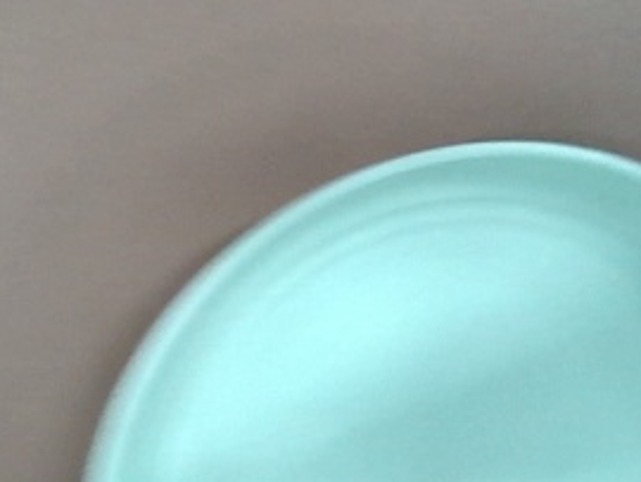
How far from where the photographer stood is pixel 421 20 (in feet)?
0.76

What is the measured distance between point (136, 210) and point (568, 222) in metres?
0.11

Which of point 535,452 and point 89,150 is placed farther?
point 535,452

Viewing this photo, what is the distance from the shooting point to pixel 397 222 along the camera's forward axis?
22.7 centimetres

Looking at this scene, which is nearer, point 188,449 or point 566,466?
point 188,449

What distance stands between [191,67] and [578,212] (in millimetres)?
101

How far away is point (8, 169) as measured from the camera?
223mm

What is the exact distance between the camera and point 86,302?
0.23 metres

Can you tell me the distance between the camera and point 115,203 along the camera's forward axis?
227mm

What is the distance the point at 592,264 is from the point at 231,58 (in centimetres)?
10.5

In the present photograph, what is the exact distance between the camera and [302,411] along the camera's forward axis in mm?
234

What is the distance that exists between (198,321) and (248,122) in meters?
0.05

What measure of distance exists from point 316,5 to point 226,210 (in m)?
0.05

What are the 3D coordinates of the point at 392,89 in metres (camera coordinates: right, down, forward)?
(0.018, -0.037, 0.233)

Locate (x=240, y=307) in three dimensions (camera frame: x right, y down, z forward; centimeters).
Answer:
(-1.9, 1.6, 22.0)

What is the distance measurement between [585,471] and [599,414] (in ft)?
0.06

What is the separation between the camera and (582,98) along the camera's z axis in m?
0.24

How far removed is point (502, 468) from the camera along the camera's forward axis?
0.24 m

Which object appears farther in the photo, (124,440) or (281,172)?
(281,172)

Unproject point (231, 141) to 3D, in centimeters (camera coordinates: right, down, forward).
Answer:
(-2.2, -2.4, 22.9)

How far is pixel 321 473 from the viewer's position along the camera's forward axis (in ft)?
0.78
